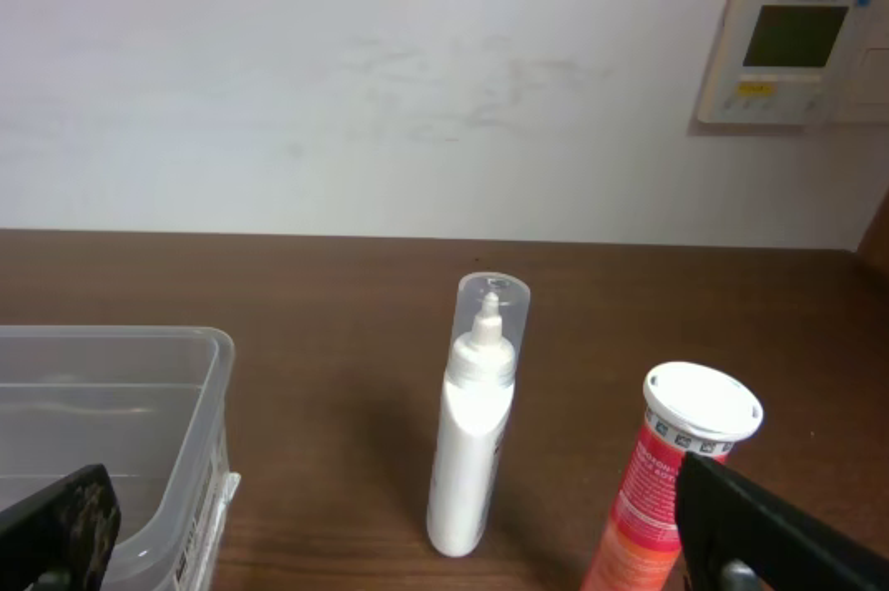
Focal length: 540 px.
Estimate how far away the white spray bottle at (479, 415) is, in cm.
22.6
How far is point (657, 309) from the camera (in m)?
0.49
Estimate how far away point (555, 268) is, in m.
0.56
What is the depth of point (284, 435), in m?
0.34
